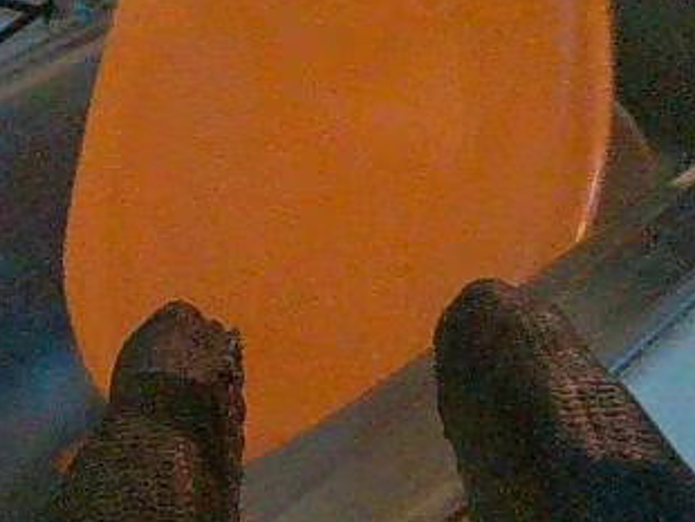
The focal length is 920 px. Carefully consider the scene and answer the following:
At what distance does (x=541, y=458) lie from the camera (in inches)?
2.85

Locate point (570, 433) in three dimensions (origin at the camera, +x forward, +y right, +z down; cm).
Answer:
(7.2, 1.7, 1.4)

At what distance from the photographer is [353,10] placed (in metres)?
0.258

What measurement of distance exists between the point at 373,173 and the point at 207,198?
0.065 m

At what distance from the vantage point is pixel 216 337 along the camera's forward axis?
3.80 inches

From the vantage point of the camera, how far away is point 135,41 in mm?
313

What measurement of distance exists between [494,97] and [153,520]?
0.171 meters

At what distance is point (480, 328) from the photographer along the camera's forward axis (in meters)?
0.090

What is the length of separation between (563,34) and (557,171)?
0.106ft

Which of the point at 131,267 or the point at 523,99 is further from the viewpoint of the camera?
the point at 131,267

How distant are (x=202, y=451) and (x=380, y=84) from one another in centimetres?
18.4

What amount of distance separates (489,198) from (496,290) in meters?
0.119

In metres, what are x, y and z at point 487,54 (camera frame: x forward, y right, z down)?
(0.223, 0.034, -0.049)

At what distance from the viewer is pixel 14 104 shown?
1.517 ft

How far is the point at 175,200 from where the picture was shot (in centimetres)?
28.8

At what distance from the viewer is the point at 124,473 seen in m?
0.068

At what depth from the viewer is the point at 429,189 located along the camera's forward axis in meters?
0.224

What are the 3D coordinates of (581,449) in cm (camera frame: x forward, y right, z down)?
(7.0, 1.8, 1.4)
